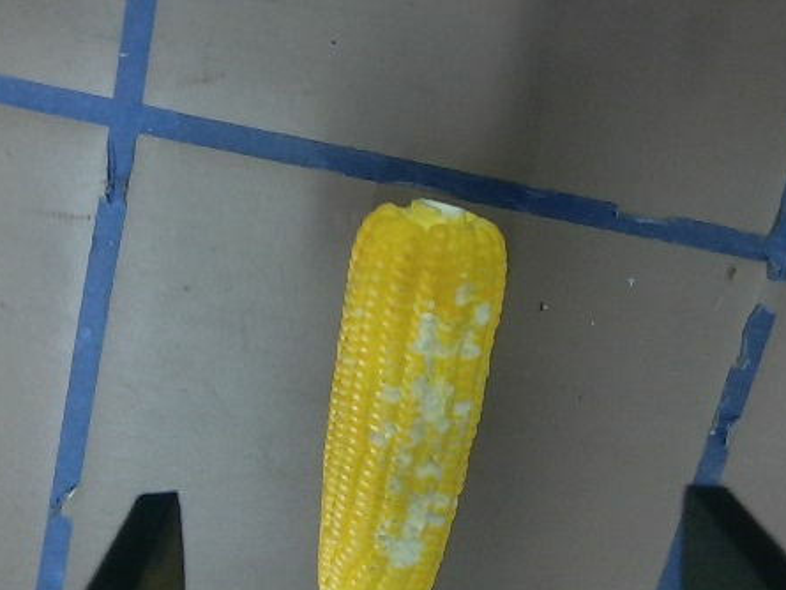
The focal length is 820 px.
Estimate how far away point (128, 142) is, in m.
0.284
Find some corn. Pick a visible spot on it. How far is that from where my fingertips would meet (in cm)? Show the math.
Where the fingertips would meet: pixel (425, 508), depth ≈ 16.0 cm
Corn: pixel (424, 287), depth ≈ 24.9 cm
Ahead = object depth - fingertip depth = 24.9 - 16.0 = 8.9 cm
Right of the fingertips ≈ 0.7 cm
Down from the fingertips ≈ -3.6 cm
Straight-line distance = sqrt(ahead^2 + right^2 + down^2) = sqrt(8.9^2 + 0.7^2 + (-3.6)^2) = 9.6 cm
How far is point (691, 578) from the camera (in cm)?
14.2
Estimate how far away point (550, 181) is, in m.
0.289
